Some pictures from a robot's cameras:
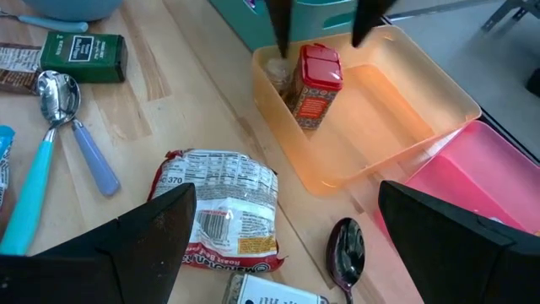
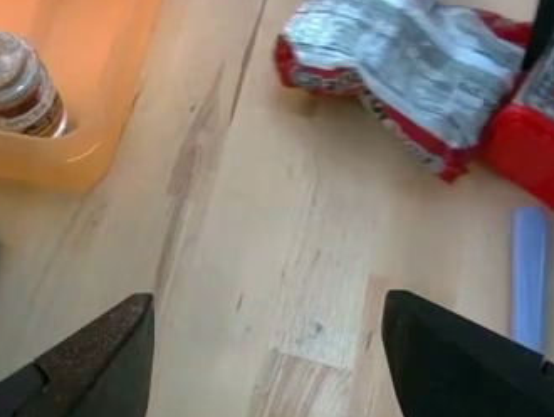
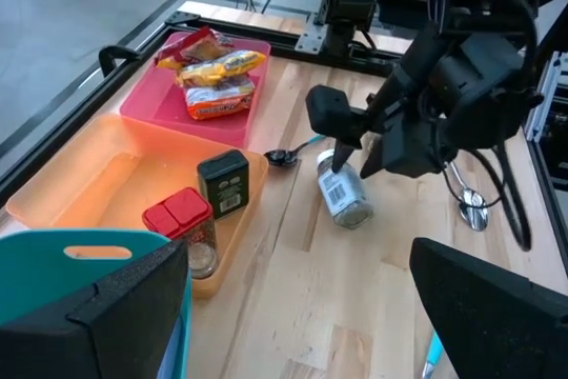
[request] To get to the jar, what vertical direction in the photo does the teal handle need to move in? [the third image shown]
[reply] Up
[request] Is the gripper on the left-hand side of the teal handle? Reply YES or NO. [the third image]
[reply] YES
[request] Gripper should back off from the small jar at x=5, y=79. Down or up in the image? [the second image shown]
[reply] Down
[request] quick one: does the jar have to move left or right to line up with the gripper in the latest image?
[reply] Left
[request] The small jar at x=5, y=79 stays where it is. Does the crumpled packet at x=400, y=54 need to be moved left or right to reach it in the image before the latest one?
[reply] Left
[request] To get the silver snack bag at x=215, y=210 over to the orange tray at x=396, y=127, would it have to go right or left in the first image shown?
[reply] Right
